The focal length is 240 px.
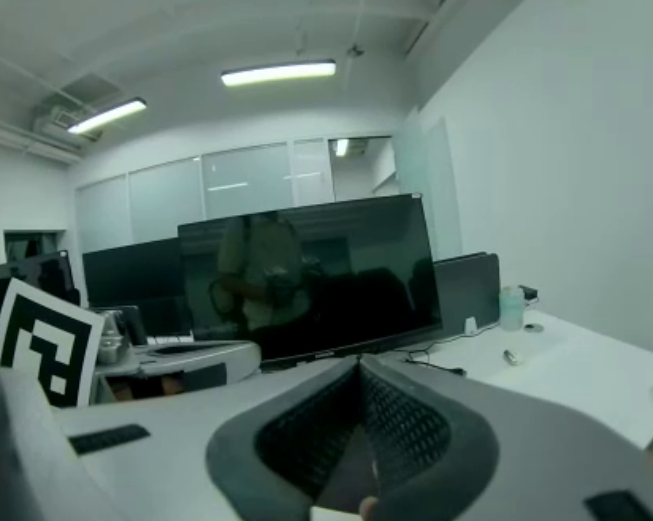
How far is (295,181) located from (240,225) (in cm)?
252.9

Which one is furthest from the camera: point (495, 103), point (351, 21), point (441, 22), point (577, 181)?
point (351, 21)

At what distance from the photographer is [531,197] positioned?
3.762ft

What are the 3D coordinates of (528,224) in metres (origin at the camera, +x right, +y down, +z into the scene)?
(1.300, -0.216, 1.207)

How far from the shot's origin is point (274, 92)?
2675mm

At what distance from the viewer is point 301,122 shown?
9.058 feet

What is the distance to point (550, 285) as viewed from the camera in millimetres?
1076

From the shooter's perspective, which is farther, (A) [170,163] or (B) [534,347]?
(A) [170,163]

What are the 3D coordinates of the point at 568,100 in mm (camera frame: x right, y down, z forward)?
(1247, -832, 704)

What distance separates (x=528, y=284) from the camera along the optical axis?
4.159 feet

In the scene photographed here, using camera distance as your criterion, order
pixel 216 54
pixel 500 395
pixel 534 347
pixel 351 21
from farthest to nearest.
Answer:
1. pixel 216 54
2. pixel 351 21
3. pixel 534 347
4. pixel 500 395

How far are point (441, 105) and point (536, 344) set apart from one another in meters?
2.52

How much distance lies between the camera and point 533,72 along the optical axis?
2.822 ft

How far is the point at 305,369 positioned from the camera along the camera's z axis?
100 millimetres

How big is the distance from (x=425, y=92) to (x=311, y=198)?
197.2cm

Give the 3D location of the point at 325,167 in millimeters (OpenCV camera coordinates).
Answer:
(-29, -1172, 2877)

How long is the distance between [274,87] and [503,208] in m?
3.00

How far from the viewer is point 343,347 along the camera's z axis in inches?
21.74

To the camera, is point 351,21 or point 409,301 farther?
point 351,21

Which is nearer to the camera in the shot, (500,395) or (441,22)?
(500,395)

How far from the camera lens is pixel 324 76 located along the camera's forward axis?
2645 mm

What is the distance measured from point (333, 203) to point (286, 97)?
2.95 m

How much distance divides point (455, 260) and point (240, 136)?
9.947 feet
